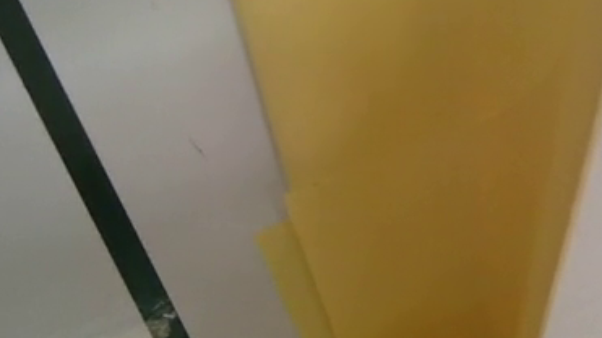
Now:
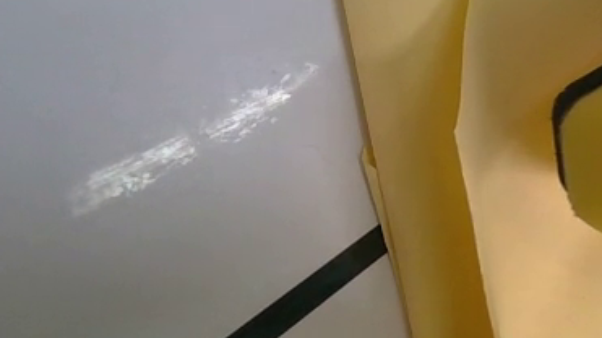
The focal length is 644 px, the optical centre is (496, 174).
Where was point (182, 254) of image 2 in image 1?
out of view
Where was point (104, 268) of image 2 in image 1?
out of view
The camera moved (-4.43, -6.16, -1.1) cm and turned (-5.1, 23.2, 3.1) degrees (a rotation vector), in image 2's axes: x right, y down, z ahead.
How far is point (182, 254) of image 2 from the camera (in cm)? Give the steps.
In image 1: out of view, so can't triangulate
Depth by eye ≈ 7.1 cm
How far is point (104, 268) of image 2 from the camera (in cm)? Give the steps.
In image 1: out of view, so can't triangulate
Depth by eye ≈ 6.6 cm
